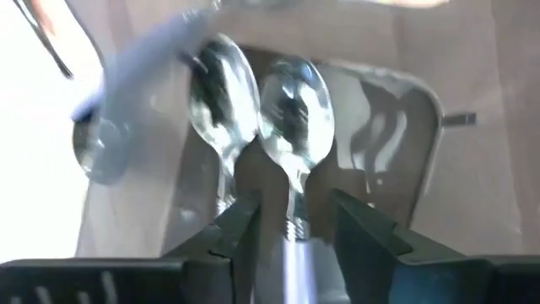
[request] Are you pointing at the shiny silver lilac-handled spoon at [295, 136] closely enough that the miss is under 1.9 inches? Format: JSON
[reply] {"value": true}
